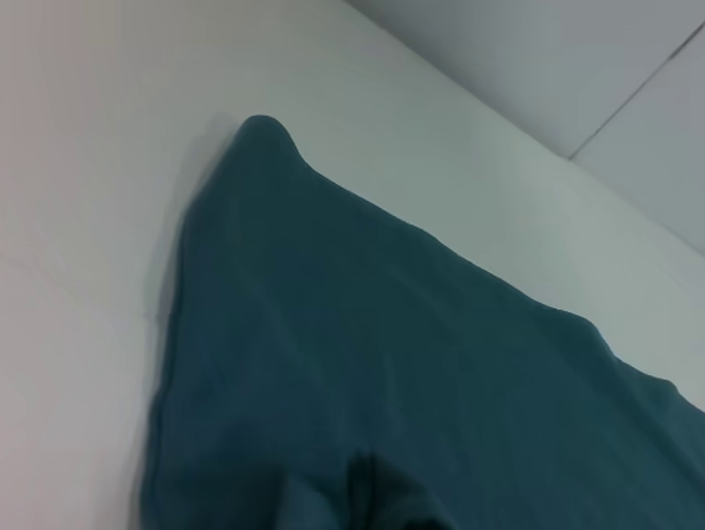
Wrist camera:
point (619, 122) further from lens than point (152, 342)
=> Yes
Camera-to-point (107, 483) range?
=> 264 mm
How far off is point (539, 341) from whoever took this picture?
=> 557 mm
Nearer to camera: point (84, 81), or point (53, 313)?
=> Point (53, 313)
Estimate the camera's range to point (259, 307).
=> 378 mm
